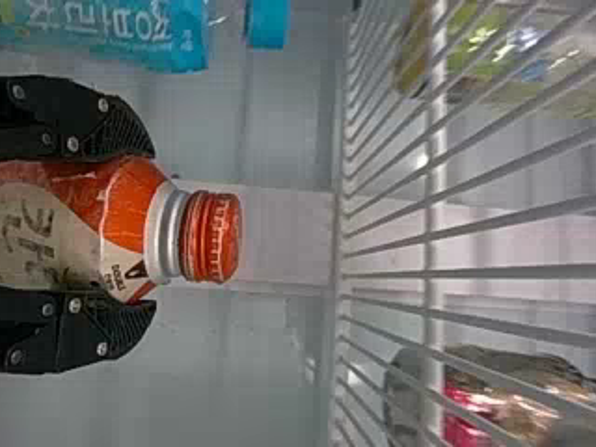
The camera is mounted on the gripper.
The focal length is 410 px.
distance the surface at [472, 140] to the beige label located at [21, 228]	177 mm
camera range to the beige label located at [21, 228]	150 mm
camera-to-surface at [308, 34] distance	395 mm
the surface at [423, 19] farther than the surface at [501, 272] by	82 mm
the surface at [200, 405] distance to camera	347 mm
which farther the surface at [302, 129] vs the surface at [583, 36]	the surface at [302, 129]
